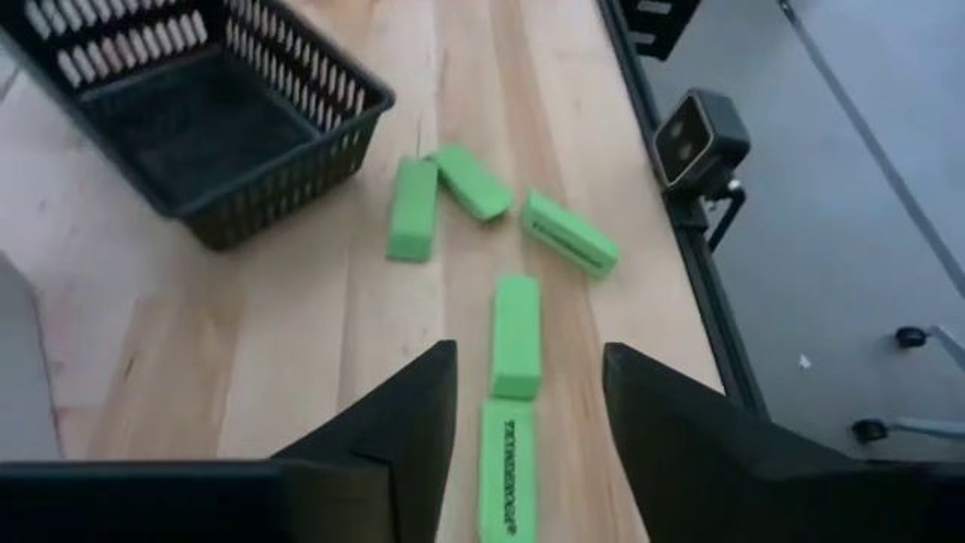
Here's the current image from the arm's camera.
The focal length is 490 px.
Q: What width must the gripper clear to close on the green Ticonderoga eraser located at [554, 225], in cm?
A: About 2.0 cm.
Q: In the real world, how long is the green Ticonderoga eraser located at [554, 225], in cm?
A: About 5.6 cm.
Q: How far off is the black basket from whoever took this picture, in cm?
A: Approximately 26.8 cm.
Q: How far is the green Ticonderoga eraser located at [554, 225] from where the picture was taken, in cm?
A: About 25.4 cm from the camera.
